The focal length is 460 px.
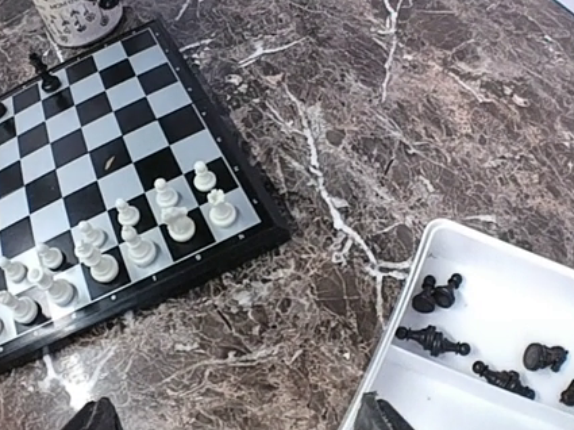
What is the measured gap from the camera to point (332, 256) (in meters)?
0.312

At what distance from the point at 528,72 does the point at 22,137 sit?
0.473 m

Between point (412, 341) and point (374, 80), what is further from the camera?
point (374, 80)

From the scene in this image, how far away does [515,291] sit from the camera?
28.3 centimetres

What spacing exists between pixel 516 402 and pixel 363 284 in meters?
0.126

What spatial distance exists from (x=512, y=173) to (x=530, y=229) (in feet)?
0.158

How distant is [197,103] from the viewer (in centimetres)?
36.8

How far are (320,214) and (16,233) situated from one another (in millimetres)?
234

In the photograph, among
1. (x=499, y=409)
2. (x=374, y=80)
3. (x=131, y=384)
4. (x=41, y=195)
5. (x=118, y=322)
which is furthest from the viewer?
(x=374, y=80)

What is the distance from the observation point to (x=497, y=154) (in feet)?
1.121

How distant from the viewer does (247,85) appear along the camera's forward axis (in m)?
0.395

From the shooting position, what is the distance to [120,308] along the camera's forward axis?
11.26 inches

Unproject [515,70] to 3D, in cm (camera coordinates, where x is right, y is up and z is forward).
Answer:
(21.6, 12.9, 38.3)

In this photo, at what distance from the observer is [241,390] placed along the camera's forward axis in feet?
0.894

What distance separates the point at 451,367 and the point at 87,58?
1.364ft

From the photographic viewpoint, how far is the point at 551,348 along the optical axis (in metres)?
0.257

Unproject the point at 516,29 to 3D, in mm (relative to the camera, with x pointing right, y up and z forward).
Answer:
(241, 185, 413)

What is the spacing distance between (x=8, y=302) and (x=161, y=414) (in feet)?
0.407

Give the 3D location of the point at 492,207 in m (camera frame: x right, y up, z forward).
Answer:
(0.152, 0.004, 0.320)

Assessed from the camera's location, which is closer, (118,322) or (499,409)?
(499,409)

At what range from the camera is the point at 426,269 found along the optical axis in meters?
0.296

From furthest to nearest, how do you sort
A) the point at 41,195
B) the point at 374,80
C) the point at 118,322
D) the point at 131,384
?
the point at 374,80 > the point at 41,195 > the point at 118,322 > the point at 131,384

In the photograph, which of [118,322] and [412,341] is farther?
[118,322]
